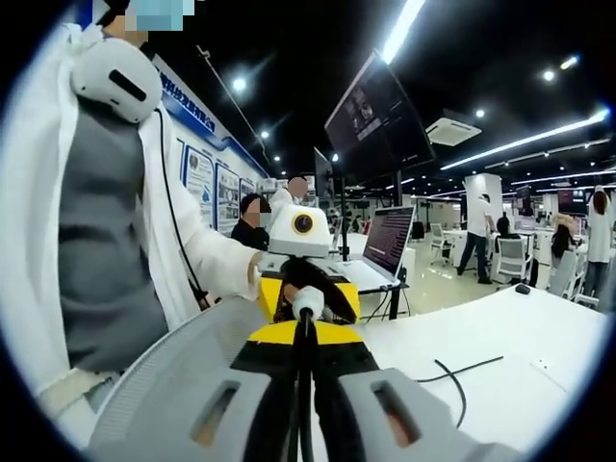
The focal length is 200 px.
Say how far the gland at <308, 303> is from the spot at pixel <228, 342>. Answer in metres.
That's roughly 0.220 metres.
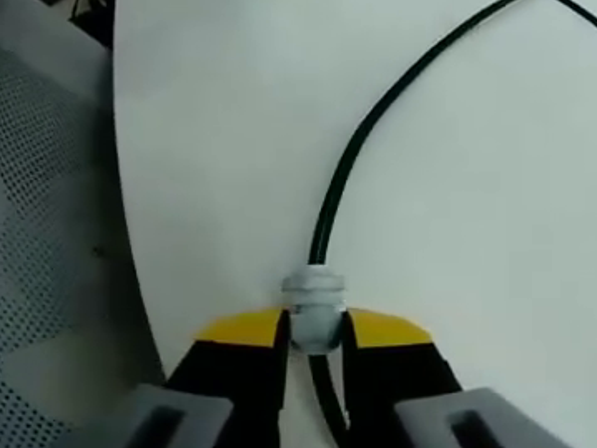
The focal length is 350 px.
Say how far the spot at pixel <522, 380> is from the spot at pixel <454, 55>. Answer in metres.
That's roughly 0.186 metres.
